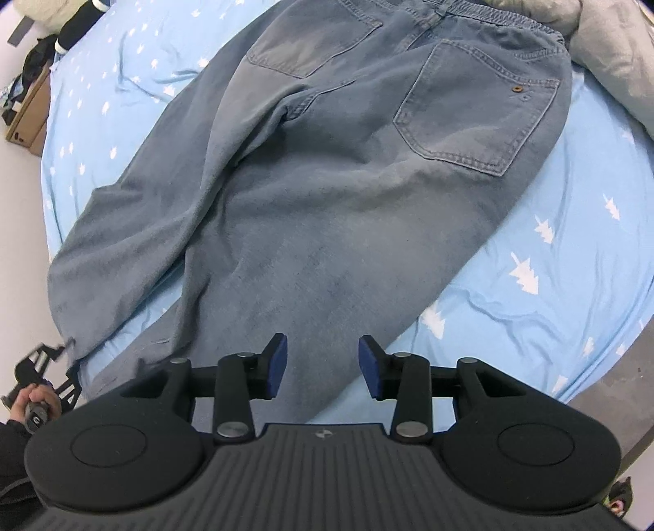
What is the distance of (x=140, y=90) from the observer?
0.42 m

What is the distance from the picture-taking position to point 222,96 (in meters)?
0.34

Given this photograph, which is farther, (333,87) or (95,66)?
(95,66)

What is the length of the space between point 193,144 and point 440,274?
329 mm

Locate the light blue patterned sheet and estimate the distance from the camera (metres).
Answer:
(552, 245), 0.246 metres

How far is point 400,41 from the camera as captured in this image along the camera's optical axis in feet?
0.91

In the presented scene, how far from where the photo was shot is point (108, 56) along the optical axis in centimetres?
49.2

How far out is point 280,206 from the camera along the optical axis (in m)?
0.30

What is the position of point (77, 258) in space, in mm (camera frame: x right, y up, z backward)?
(-378, 20, -363)

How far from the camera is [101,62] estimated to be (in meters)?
0.50

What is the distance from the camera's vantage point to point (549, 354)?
0.775ft

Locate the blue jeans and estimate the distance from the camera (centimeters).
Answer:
[311,196], 29.7 centimeters

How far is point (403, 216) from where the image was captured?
0.27 meters

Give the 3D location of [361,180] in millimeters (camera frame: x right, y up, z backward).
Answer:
(36, 87, -283)

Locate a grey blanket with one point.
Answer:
(613, 61)

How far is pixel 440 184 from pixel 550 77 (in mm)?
195

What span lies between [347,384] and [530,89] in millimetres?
350

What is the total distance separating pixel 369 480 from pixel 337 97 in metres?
0.31

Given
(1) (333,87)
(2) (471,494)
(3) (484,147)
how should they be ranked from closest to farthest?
(2) (471,494) < (3) (484,147) < (1) (333,87)

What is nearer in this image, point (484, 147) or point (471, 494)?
point (471, 494)
